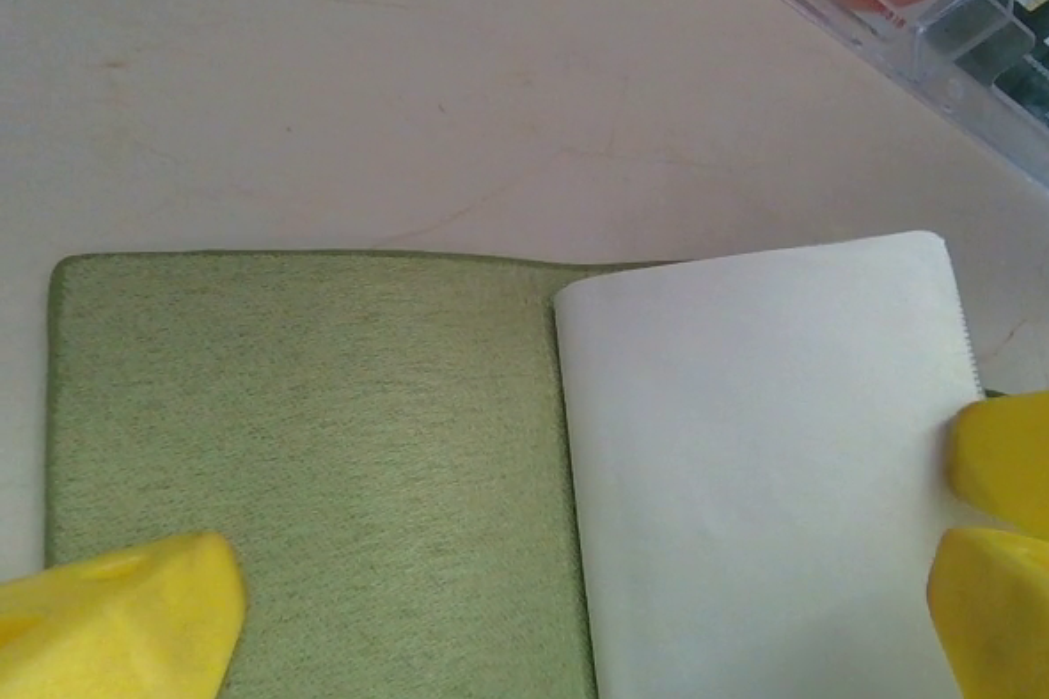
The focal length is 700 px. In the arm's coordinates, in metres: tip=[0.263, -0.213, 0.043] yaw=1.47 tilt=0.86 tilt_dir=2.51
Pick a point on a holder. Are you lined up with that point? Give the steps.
Holder: pixel (966, 39)
Going straight down, the gripper lands at: (493, 553)
Gap right in the picture ≈ 0.141 m
Gap up in the picture ≈ 0.137 m
Picture right, in the arm's axes = (cos(yaw), sin(yaw)) = (cos(1.47), sin(1.47)) = (0.101, 0.995)
Picture up, in the arm's axes = (-sin(yaw), cos(yaw)) = (-0.995, 0.101)
Move = gap right × picture right + gap up × picture up = 0.141 × (0.101, 0.995) + 0.137 × (-0.995, 0.101) = (-0.122, 0.154) m
Goal = tip + move = (0.263, -0.213) + (-0.122, 0.154) = (0.141, -0.059) m
Length of the move = √((-0.122)² + 0.154²) = 0.196 m
Lined up (within 0.02 m)? 0.196 ≥ 0.02, so no
